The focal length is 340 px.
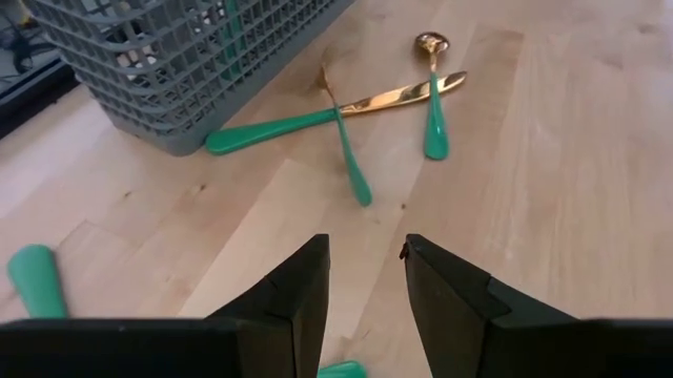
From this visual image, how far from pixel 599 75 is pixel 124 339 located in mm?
406

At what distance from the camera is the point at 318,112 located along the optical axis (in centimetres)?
27.4

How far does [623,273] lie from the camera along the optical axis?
0.20 m

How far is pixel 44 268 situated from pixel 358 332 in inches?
7.15

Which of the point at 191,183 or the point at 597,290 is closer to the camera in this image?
the point at 597,290

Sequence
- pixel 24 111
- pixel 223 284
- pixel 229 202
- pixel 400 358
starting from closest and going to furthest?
1. pixel 400 358
2. pixel 223 284
3. pixel 229 202
4. pixel 24 111

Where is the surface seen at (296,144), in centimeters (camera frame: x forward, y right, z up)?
(26.1, -3.3, 3.7)

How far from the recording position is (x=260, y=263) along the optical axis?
0.20m

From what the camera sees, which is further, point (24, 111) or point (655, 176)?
point (24, 111)

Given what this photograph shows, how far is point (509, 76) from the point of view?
312 mm

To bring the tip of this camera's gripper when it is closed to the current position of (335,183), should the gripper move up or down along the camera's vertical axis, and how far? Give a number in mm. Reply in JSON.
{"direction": "up", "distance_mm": 26}

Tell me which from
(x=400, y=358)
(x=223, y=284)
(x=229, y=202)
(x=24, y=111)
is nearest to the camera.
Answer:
(x=400, y=358)

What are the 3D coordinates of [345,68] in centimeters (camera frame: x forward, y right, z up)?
(31.4, 0.6, 11.5)

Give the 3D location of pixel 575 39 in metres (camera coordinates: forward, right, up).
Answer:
(0.349, 0.245, 0.159)

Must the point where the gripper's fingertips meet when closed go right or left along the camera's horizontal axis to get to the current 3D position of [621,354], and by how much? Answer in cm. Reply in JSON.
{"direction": "right", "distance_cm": 2.0}

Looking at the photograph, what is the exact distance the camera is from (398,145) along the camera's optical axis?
10.20 inches

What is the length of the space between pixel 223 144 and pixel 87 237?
0.11 metres

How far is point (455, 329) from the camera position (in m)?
0.07

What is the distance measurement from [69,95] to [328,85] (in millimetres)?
229

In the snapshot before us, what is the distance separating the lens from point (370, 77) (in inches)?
12.14

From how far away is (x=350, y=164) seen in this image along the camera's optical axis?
0.24 meters

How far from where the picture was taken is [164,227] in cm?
21.4

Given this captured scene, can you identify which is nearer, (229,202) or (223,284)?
(223,284)

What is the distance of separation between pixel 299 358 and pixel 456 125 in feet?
0.82

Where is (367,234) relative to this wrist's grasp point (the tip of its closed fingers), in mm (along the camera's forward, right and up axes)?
(103, 8, -7)

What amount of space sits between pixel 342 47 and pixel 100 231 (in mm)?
258

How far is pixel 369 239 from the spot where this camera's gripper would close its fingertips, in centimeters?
10.1
